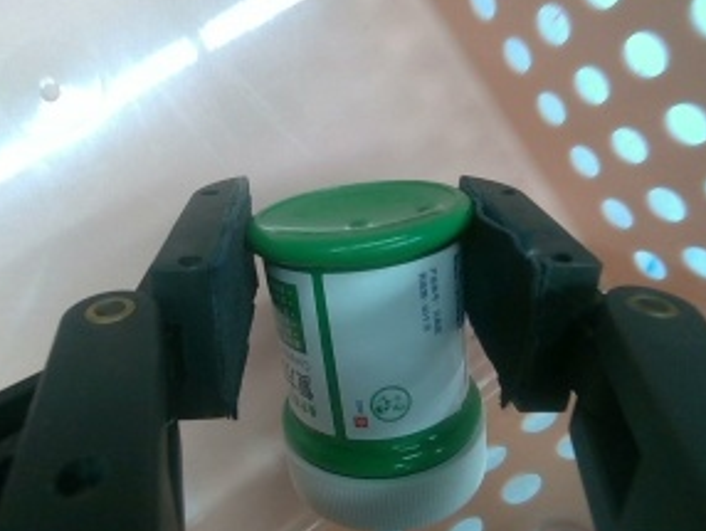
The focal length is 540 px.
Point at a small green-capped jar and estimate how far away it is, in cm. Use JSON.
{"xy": [356, 243], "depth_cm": 8.7}
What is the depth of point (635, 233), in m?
0.126
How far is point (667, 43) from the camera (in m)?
0.091
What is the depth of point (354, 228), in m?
0.092
